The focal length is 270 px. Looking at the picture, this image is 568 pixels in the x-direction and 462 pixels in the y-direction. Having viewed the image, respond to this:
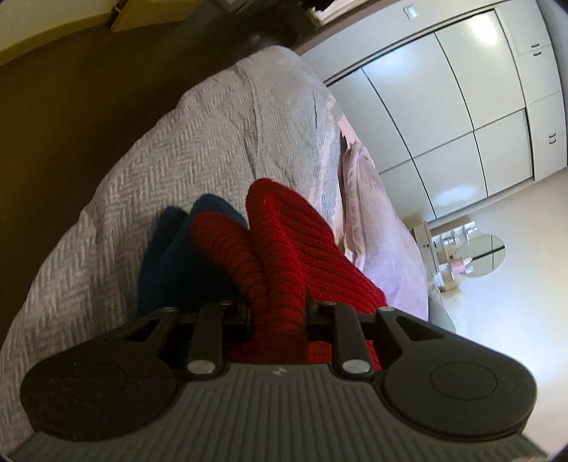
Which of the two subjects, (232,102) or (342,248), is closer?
(232,102)

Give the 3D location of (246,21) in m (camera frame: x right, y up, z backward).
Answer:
(-0.363, 2.276, -2.273)

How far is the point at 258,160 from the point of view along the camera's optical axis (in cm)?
39.3

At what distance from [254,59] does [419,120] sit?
1627mm

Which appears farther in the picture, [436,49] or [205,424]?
[436,49]

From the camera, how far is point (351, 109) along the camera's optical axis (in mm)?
1759

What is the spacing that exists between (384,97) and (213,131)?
67.68 inches

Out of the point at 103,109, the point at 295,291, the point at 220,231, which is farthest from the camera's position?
the point at 103,109

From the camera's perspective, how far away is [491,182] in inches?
72.33

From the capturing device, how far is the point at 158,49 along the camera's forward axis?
1.11m

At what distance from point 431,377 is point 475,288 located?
237.9 cm

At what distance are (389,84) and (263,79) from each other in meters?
1.47

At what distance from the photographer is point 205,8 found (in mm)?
1688

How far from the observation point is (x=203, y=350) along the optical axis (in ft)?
0.23

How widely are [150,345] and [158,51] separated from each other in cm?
157.7

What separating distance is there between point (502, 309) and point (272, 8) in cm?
429.6

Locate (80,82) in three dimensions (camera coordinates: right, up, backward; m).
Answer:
(-0.779, 0.568, -0.704)

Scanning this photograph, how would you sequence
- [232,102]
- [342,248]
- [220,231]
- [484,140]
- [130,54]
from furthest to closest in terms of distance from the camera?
[484,140]
[130,54]
[342,248]
[232,102]
[220,231]

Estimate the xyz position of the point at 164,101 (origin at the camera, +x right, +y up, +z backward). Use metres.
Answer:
(-0.538, 0.594, -1.066)

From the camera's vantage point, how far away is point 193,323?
0.295 ft

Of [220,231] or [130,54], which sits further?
[130,54]

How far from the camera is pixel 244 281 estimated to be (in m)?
0.12

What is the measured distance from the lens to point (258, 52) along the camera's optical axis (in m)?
0.59
